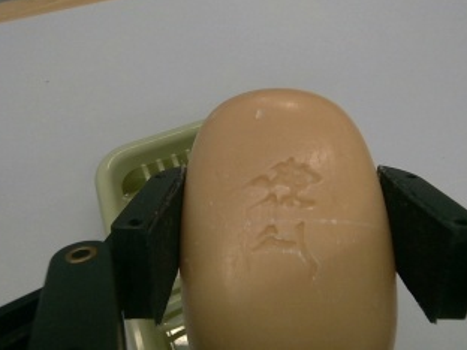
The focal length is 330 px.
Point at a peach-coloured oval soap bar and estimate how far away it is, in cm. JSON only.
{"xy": [288, 265], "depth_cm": 7.1}
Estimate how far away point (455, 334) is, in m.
0.162
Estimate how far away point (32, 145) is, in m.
0.217
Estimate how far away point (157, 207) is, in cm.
7.5
